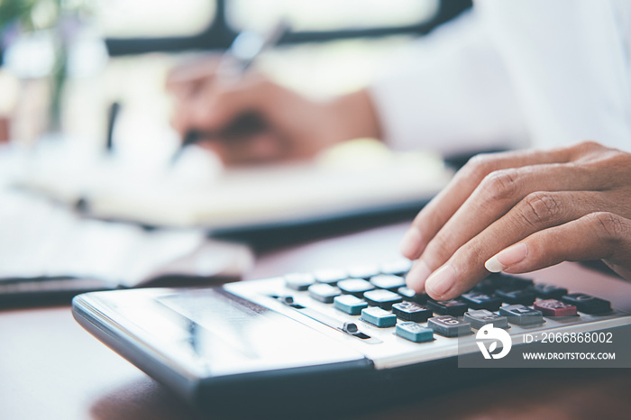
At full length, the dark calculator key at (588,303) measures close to 1.4 cm.
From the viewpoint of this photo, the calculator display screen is 24.5 cm away.
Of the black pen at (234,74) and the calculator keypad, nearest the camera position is the calculator keypad.
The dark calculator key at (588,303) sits 26.4 cm from the camera.
